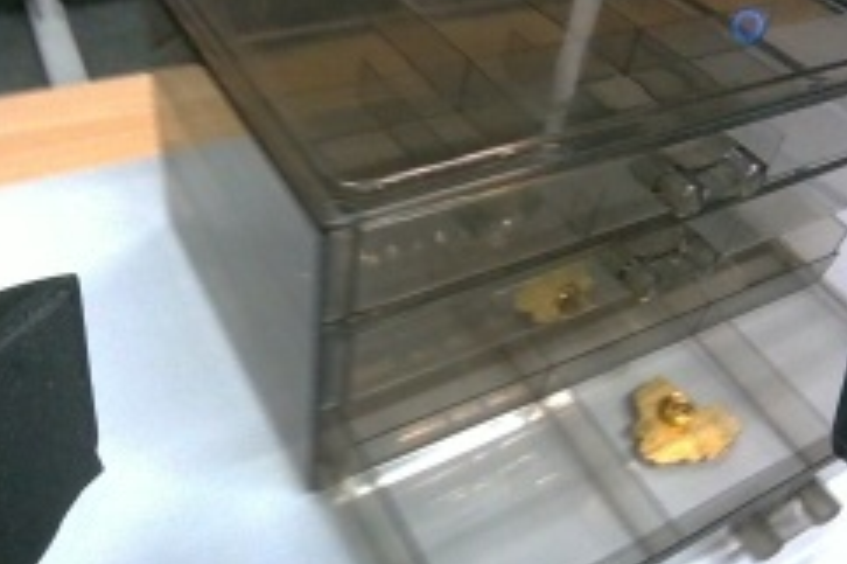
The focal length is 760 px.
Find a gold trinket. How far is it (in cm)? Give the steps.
Pixel: (684, 425)
Edge pixels: (683, 395), (687, 465)
Size in the image = √((687 - 683)² + (465 - 395)²) = 70 px
True size ≈ 2.3 cm
Depth = focal length · true size / size in the image = 760 · 2.3 / 70 = 25.0 cm
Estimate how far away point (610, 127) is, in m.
0.192
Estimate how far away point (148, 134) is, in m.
0.361
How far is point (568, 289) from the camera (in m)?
0.218
